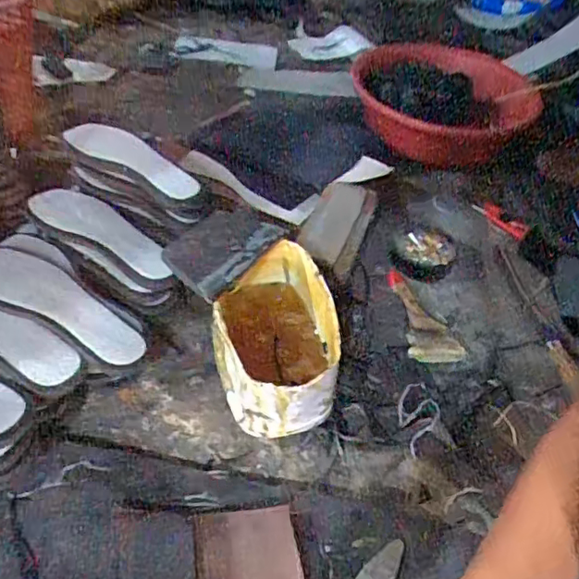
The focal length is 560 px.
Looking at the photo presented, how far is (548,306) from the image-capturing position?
774 millimetres

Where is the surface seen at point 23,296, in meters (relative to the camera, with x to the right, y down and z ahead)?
(-0.297, 0.008, 0.624)

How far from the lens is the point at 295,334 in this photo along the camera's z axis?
0.636 meters

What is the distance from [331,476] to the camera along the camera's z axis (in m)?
0.593

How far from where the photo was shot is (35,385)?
1.900 feet

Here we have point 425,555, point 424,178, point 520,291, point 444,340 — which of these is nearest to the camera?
point 425,555

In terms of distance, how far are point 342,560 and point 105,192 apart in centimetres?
56.4

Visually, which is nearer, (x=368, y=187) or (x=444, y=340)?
(x=444, y=340)

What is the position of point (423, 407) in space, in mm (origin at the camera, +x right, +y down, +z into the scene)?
(154, 136, 645)

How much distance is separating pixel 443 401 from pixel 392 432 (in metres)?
0.075

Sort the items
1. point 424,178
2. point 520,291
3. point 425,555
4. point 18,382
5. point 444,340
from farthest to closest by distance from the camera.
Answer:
point 424,178 > point 520,291 > point 444,340 > point 18,382 > point 425,555

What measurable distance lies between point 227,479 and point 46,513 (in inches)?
6.87

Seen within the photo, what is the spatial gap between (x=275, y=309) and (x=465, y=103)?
1.933ft

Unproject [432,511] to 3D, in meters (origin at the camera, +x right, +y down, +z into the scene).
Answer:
(0.145, 0.225, 0.565)

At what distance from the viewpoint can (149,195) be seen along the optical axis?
2.489 feet

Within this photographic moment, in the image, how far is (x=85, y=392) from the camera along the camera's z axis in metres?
0.599

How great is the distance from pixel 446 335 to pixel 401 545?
28.4 centimetres

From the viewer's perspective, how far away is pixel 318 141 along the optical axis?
0.874 m

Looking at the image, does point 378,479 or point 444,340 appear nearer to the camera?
point 378,479

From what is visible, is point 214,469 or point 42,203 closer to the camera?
point 214,469

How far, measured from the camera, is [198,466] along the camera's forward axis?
59.0 cm

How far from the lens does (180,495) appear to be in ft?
1.834

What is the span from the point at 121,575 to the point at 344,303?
396 millimetres
